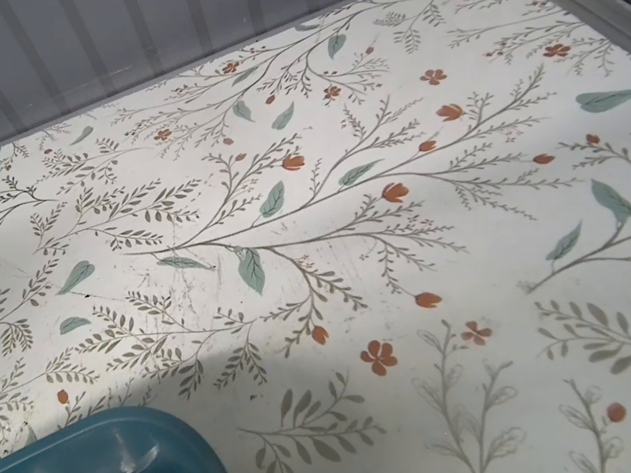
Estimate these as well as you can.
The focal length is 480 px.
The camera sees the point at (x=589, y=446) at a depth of 226 millimeters.
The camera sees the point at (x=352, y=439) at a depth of 233 millimeters.
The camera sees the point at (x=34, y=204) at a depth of 374 millimeters.
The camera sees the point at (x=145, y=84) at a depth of 482 millimeters.
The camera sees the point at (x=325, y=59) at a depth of 424 millimeters.
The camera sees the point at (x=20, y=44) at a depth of 425 millimeters.
